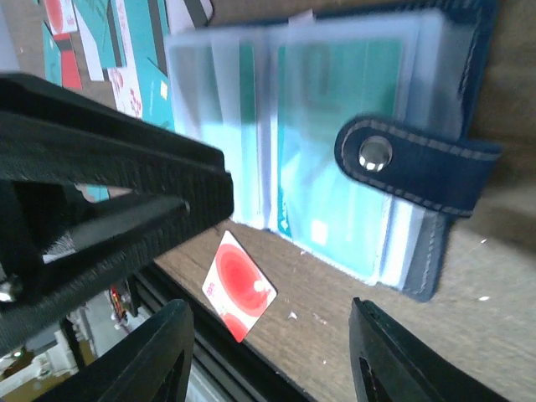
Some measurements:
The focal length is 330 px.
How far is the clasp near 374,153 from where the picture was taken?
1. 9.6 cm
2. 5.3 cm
1
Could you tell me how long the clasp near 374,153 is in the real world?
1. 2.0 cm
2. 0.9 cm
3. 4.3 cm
3
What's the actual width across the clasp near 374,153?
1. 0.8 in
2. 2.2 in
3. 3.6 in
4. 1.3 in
1
